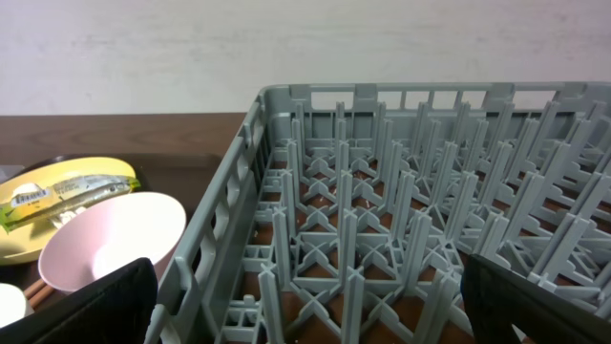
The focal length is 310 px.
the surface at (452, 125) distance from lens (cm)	45.5
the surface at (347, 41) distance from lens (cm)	54.5
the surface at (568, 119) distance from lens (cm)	44.0
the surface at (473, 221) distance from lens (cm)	32.1
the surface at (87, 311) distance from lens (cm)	6.9
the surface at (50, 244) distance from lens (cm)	26.9
